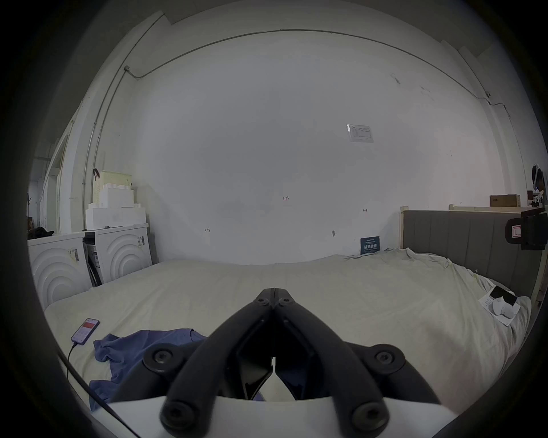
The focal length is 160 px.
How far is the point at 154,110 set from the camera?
1238mm

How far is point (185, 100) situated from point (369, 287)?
211.7cm

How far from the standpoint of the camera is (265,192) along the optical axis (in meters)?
1.19

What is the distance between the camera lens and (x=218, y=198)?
1.22 m

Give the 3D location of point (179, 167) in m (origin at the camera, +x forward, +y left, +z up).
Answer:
(1.239, 0.853, 0.465)

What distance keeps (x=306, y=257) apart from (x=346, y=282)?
0.51 meters

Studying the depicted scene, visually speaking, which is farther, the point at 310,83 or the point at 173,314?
the point at 310,83

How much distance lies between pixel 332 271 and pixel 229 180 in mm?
971

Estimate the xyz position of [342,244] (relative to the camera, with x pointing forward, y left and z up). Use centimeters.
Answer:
(115.7, -51.9, -19.1)

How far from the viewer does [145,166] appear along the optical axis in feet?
4.19

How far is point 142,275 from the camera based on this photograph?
0.78 metres

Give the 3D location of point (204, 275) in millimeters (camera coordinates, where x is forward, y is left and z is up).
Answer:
(903, 434, -344)

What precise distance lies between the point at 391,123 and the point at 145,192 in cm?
246.5

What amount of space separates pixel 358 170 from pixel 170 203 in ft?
5.28

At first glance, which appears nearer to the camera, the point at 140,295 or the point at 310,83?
the point at 140,295

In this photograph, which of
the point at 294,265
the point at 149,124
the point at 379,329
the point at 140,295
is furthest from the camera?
the point at 149,124

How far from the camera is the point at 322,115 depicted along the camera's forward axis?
111.7 centimetres

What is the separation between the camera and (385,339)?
292mm

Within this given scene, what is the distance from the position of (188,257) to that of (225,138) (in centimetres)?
106.5

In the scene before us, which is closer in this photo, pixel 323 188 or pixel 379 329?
pixel 379 329

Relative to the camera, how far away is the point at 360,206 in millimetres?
1134

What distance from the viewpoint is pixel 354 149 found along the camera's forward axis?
3.654 feet

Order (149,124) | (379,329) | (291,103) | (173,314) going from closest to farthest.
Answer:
(379,329)
(173,314)
(291,103)
(149,124)
